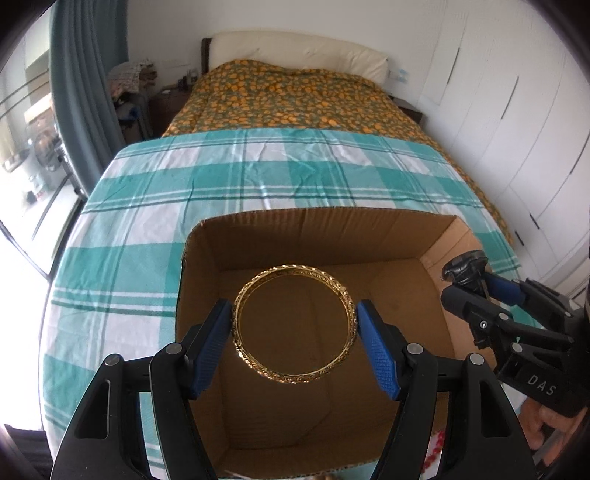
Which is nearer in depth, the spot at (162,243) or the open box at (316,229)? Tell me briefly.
Closer: the open box at (316,229)
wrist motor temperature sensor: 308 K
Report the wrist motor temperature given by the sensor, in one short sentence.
The wrist motor temperature is 308 K.
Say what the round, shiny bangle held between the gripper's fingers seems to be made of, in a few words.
Gold-coloured metal
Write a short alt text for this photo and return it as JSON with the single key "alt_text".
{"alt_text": "A black and blue gripper holds a gold-coloured bangle over an open cardboard box in a bedroom."}
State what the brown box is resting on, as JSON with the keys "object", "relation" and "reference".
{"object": "brown box", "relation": "on", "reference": "teal and white checked cloth"}
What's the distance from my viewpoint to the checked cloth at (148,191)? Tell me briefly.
32.0 centimeters, roughly.
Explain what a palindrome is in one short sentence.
A palindrome is a word or phrase that reads the same forwards and backwards.
